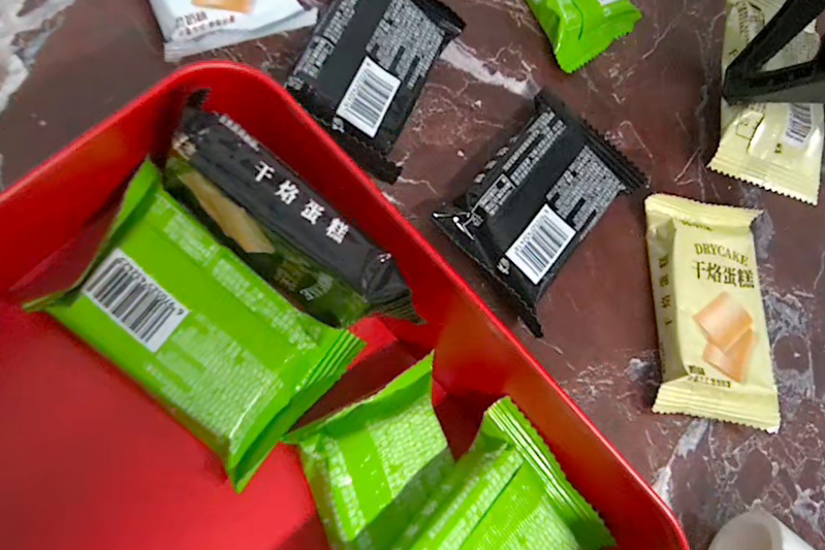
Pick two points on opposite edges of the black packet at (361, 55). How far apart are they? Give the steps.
Real size ~ 4.3 cm
Edges: (312, 33), (424, 83)
Size in the image = sqrt((424 - 312)**2 + (83 - 33)**2) = 123 px
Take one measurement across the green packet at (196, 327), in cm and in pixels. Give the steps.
Real size ~ 7.1 cm
Edges: (101, 246), (300, 416)
Size in the image = sqrt((300 - 101)**2 + (416 - 246)**2) = 262 px
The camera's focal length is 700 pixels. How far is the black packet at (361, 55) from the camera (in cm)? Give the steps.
Depth = focal length * real size / size in the image = 700 * 4.3 / 123 = 24.5 cm
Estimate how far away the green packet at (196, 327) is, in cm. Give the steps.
Depth = focal length * real size / size in the image = 700 * 7.1 / 262 = 19.0 cm
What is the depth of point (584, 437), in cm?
18.6
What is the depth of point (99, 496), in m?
0.19
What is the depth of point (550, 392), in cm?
18.2
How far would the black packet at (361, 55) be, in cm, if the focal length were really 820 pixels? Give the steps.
Depth = focal length * real size / size in the image = 820 * 4.3 / 123 = 28.7 cm
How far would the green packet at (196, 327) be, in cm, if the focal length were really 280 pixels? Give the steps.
Depth = focal length * real size / size in the image = 280 * 7.1 / 262 = 7.6 cm
